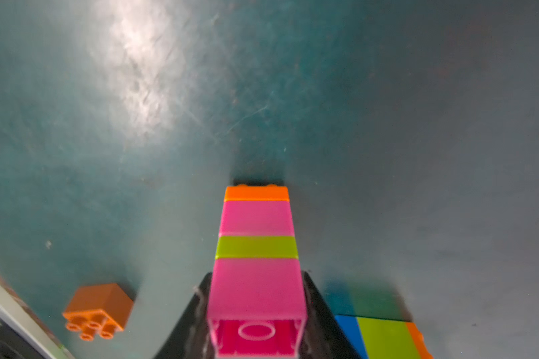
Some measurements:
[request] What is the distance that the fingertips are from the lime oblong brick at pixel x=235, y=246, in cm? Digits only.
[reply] 2.1
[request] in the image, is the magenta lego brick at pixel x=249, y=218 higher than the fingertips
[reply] Yes
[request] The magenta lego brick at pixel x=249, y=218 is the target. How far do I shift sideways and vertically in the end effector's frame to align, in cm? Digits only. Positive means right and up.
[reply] -0.2, 2.1
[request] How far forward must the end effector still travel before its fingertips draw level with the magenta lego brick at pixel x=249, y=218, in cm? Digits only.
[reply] 1.5
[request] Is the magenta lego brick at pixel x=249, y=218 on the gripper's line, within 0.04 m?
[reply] Yes
